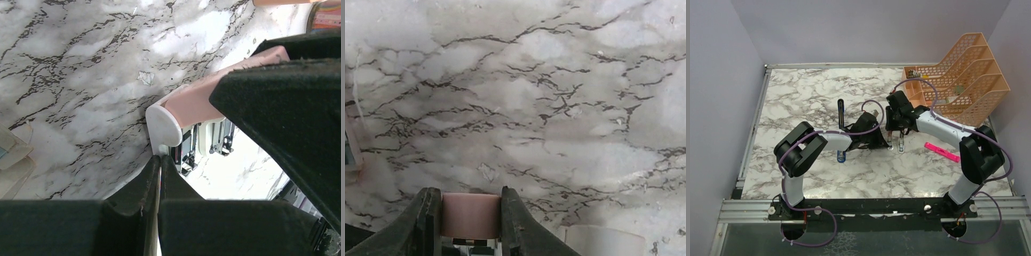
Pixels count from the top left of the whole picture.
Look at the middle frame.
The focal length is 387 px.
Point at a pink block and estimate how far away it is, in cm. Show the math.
Pixel: (469, 214)
Edge pixels: (469, 238), (471, 194)
Size in the image = sqrt((471 - 469)**2 + (238 - 194)**2) = 44 px
True size ~ 1.6 cm
Depth = focal length * true size / size in the image = 387 * 1.6 / 44 = 14.1 cm
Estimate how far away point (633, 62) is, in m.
0.182
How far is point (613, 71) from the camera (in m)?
0.185
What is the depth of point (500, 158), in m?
0.207
